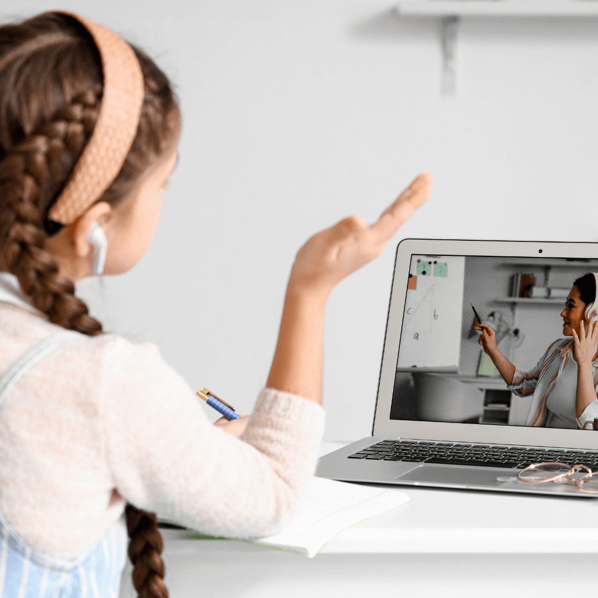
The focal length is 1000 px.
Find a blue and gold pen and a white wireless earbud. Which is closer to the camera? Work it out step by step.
Blue and gold pen: at (217, 403), depth ≈ 105.9 cm
White wireless earbud: at (97, 247), depth ≈ 75.3 cm
Comparison: 75.3 < 105.9
Answer: white wireless earbud
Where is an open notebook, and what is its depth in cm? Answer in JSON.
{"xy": [327, 515], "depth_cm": 80.4}
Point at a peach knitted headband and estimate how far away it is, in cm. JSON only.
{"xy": [107, 124], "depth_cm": 71.2}
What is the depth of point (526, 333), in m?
1.167
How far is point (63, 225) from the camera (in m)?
0.730
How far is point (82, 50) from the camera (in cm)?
73.7
